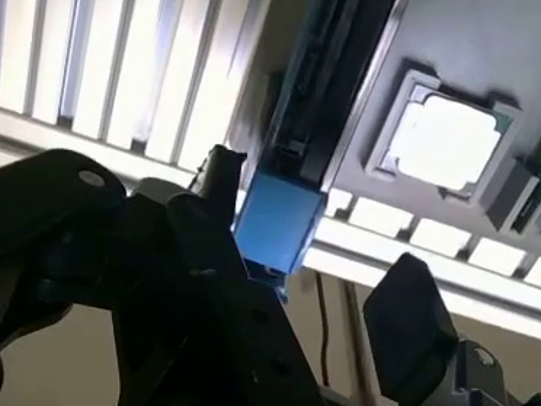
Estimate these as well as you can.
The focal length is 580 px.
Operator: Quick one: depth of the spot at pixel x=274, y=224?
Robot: Depth: 15.7 centimeters.
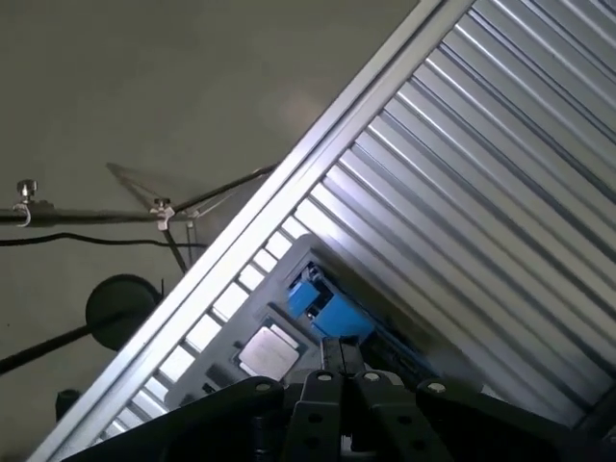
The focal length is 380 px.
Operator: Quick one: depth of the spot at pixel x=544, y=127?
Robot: Depth: 35.2 centimeters.
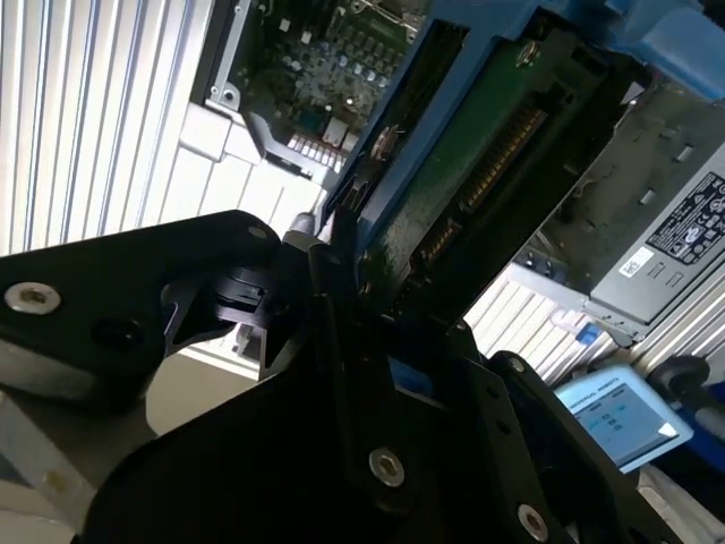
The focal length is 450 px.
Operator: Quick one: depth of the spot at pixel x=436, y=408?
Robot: Depth: 9.8 centimeters.
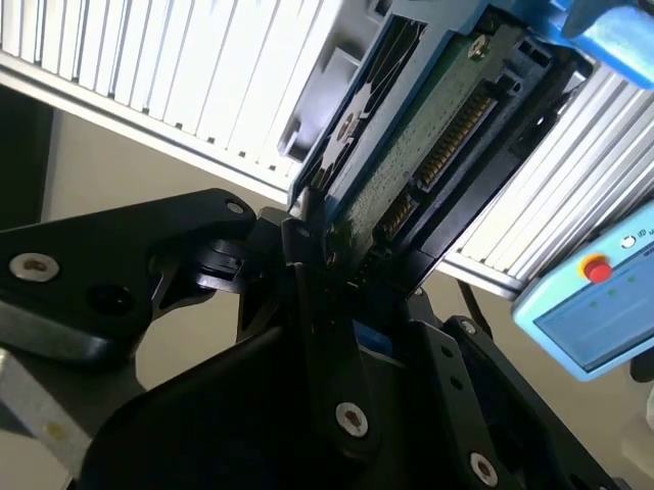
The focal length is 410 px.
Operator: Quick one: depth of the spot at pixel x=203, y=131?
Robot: Depth: 49.0 centimeters.
